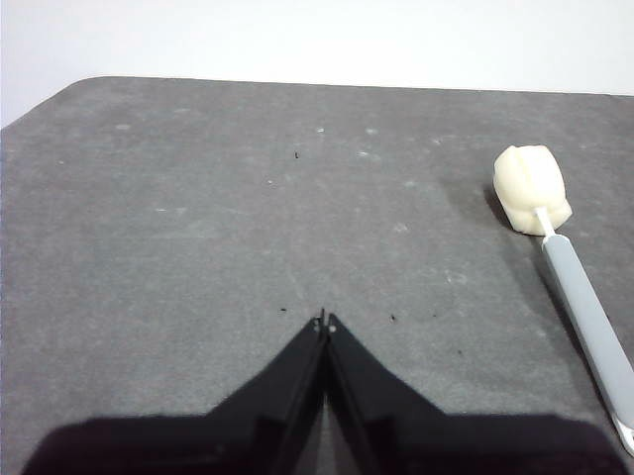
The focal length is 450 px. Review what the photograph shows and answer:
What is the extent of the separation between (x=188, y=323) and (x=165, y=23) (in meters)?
0.545

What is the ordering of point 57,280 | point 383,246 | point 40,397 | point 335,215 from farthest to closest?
point 335,215 > point 383,246 > point 57,280 > point 40,397

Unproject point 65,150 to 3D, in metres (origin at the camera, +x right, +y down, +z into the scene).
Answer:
(-0.271, -0.092, 0.475)

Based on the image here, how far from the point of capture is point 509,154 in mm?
382

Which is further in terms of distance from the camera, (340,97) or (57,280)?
(340,97)

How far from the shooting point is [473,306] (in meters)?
0.306

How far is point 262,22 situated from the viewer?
2.161 ft

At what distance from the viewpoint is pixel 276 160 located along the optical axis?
1.578ft

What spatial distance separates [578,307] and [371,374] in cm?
24.4

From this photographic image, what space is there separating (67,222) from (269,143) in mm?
229

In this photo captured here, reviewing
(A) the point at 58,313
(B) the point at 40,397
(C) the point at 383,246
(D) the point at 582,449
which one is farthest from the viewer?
(C) the point at 383,246

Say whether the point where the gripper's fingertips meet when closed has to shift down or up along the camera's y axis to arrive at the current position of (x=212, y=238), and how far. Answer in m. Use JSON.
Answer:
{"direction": "up", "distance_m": 0.026}

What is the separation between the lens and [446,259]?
350 millimetres

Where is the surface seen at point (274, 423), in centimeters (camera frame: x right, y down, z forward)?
(-0.8, 2.8, 6.9)

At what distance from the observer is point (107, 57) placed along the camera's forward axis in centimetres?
68.2

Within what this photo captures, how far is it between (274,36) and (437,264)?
485 mm

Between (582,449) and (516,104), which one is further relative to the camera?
(516,104)

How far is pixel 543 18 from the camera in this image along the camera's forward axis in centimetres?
66.2

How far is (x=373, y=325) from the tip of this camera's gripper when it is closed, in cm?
16.0

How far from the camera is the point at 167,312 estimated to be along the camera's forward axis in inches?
11.26

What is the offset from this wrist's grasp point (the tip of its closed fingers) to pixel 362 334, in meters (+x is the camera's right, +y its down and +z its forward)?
(0.023, 0.033, 0.146)

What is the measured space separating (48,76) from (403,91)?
1.799ft

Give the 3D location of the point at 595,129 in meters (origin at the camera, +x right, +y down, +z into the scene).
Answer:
(0.362, -0.146, 0.604)

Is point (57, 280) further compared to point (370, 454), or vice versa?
point (57, 280)

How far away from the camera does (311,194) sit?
16.72 inches

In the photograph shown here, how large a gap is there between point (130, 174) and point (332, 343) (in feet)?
1.273

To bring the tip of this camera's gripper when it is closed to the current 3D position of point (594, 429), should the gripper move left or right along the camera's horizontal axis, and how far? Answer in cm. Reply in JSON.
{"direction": "right", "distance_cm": 3.4}
